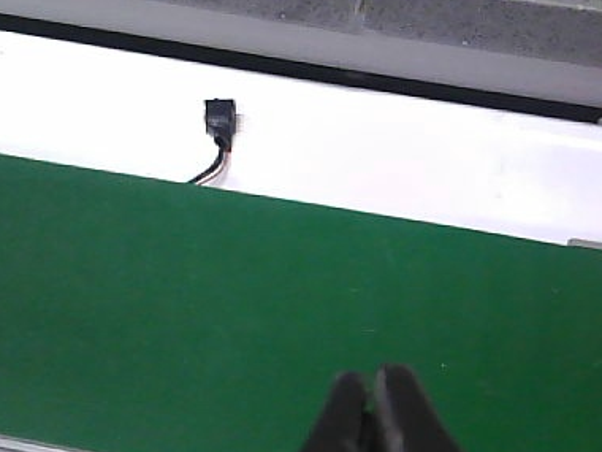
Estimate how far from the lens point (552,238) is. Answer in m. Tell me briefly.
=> In camera coordinates, point (552,238) has a depth of 0.464 m.
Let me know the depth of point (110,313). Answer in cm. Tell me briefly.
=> From the viewpoint of this photo, point (110,313) is 36.3 cm away.
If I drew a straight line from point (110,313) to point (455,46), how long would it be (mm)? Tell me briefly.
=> The straight-line distance between point (110,313) and point (455,46) is 292 mm.
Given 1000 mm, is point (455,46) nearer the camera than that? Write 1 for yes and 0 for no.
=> 1
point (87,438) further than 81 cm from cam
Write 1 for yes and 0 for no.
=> 0
